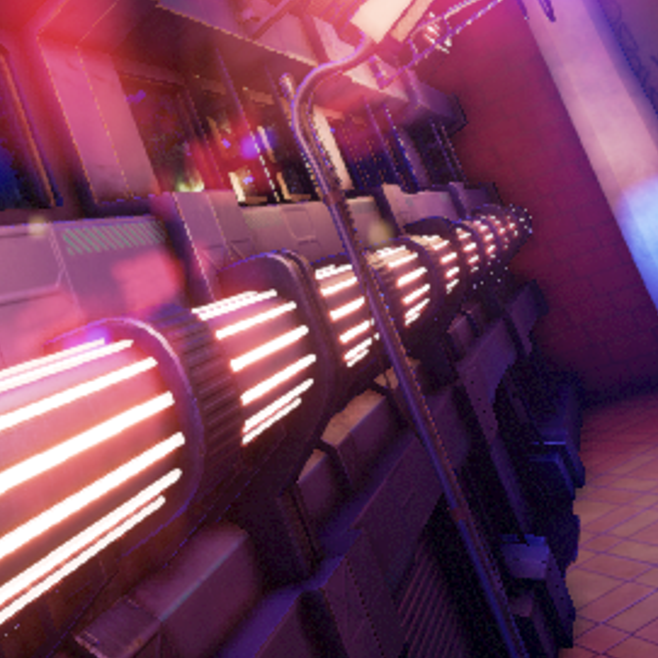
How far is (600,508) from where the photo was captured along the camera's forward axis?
43.1 ft

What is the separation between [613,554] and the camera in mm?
11489

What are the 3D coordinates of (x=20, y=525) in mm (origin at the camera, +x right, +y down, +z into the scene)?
(-914, 572, 2244)

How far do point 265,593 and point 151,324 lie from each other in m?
2.39

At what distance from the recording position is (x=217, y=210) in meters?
5.05

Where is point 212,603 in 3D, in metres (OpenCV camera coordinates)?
(-0.67, 1.47, 4.42)

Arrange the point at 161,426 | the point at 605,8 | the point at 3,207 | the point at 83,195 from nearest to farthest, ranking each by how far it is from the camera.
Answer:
the point at 161,426 < the point at 3,207 < the point at 83,195 < the point at 605,8

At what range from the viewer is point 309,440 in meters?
4.76

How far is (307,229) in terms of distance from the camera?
6.89 m

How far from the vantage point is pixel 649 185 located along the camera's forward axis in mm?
12989

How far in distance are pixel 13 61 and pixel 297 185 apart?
493 cm

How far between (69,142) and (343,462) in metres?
3.30

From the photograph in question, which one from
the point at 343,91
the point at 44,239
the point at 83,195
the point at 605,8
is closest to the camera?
the point at 44,239

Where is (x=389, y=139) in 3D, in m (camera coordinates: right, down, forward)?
(1.00, -3.43, 13.94)

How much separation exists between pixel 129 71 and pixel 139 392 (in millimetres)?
3894

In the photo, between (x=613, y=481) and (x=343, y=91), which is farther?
(x=613, y=481)

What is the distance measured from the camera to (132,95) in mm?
6230

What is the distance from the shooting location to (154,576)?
13.9ft

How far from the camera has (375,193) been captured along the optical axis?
30.5 feet

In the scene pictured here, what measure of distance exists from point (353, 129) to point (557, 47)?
5228 millimetres

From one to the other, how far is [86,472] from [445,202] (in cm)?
1136

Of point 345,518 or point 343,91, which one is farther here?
point 343,91

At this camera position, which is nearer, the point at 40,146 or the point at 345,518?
the point at 40,146
